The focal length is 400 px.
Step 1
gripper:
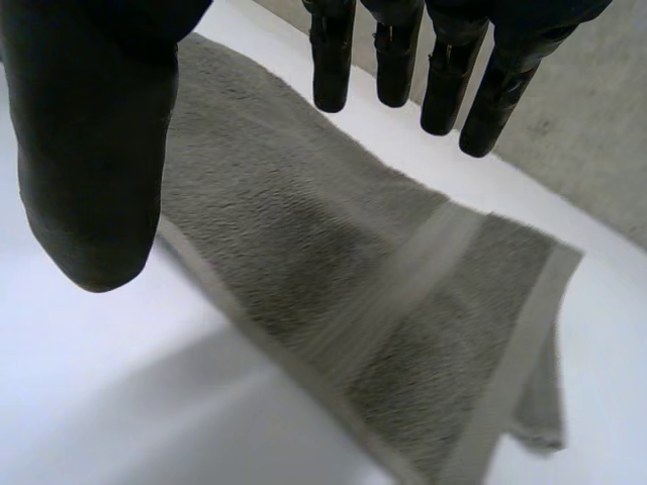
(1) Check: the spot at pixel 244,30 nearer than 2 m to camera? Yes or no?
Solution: yes
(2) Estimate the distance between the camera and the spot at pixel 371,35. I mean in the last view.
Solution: 0.740 m
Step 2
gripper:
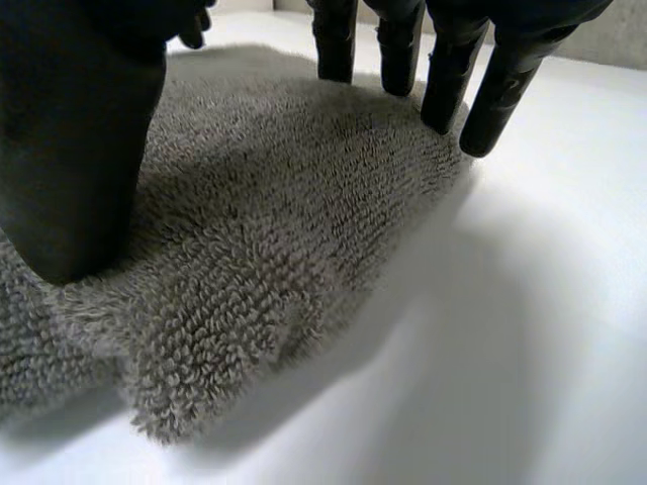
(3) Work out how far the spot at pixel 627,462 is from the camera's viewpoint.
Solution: 0.106 m
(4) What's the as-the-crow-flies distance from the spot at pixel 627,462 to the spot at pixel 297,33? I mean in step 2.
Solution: 0.697 m
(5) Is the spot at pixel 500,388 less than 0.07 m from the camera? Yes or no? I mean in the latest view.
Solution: no
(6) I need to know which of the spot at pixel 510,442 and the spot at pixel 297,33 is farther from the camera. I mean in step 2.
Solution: the spot at pixel 297,33
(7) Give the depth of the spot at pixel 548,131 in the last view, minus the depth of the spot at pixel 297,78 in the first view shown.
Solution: -0.233 m
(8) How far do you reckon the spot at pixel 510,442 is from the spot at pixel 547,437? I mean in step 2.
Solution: 0.011 m
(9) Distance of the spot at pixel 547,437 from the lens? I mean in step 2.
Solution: 0.109 m
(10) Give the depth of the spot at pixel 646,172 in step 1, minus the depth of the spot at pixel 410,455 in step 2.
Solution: 0.438 m
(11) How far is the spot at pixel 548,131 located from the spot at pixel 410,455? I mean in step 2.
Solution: 0.292 m
